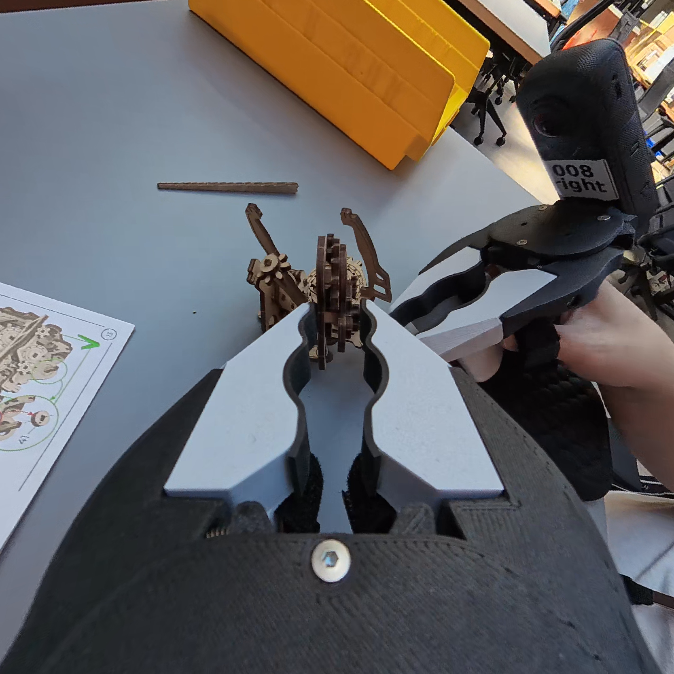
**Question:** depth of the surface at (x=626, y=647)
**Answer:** I'd estimate 1.8 in.

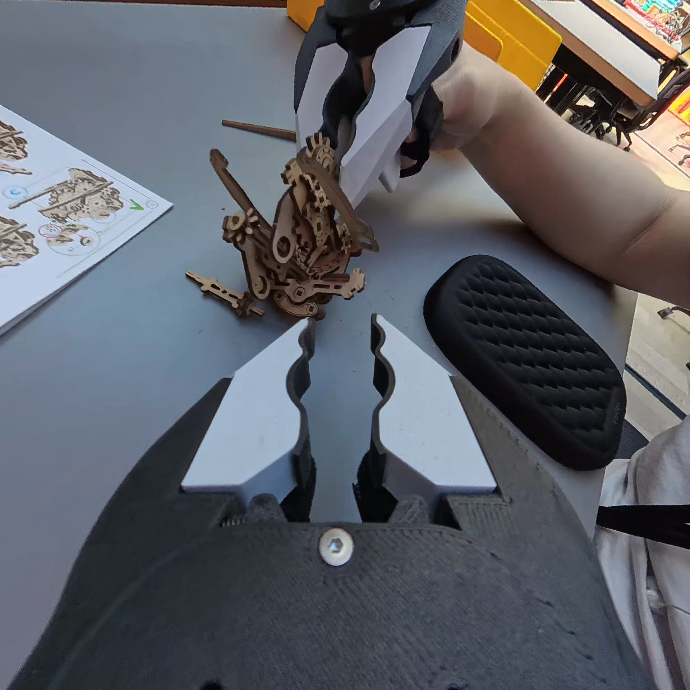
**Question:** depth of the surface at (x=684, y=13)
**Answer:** I'd estimate 142.2 in.

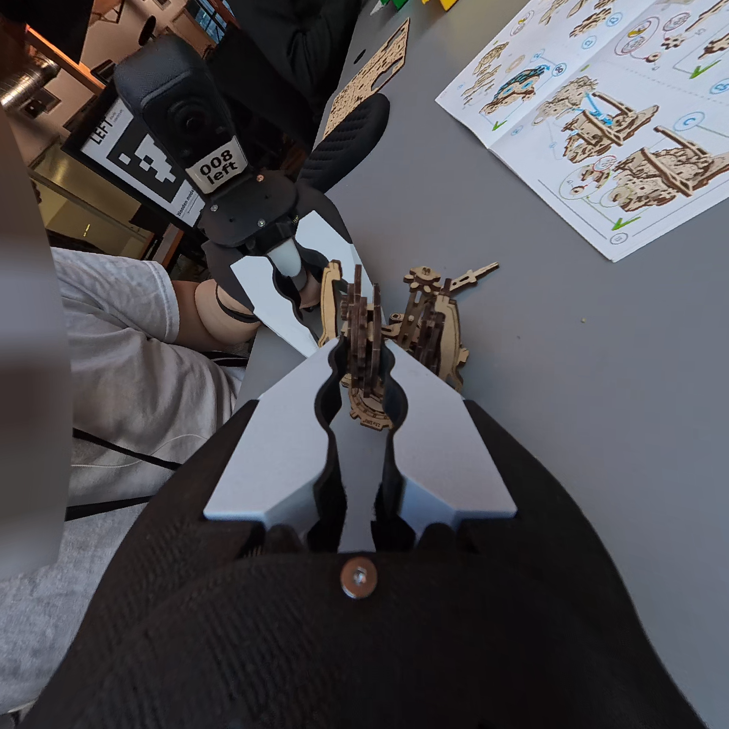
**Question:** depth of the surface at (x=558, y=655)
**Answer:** I'd estimate 1.7 in.

